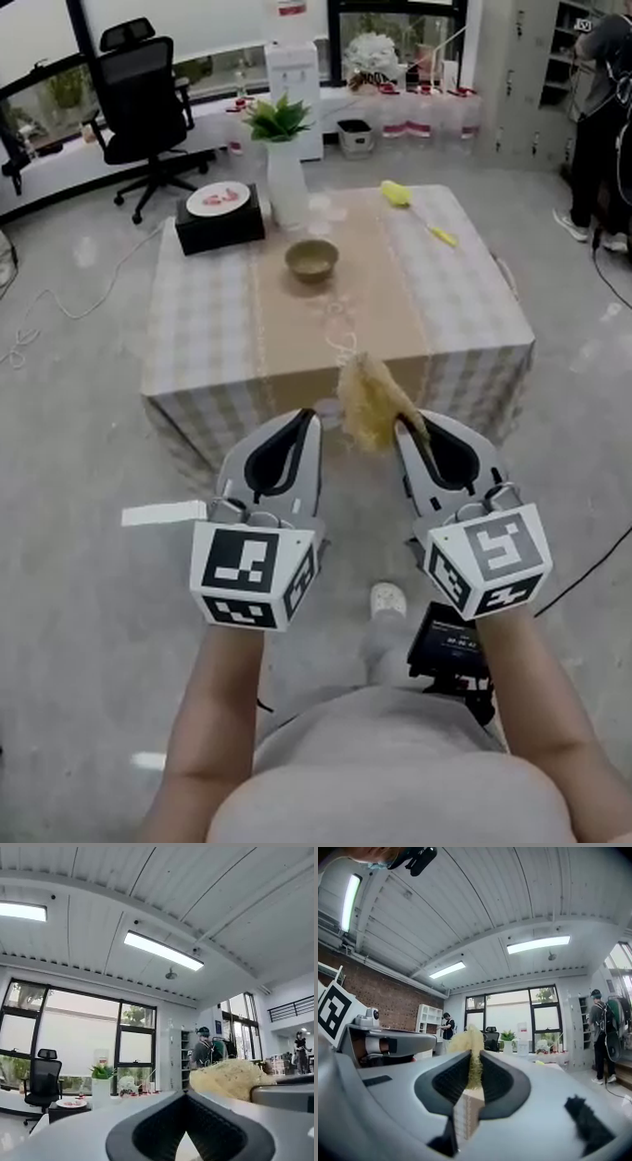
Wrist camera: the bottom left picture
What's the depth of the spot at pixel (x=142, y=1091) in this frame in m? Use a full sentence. From the look of it, the spot at pixel (x=142, y=1091) is 2.66 metres from the camera.
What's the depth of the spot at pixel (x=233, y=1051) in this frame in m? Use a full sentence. From the look of it, the spot at pixel (x=233, y=1051) is 3.65 metres from the camera.
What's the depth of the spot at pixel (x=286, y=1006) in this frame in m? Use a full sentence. From the look of it, the spot at pixel (x=286, y=1006) is 4.32 metres from the camera.
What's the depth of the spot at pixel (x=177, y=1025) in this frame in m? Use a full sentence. From the look of it, the spot at pixel (x=177, y=1025) is 3.59 metres from the camera.
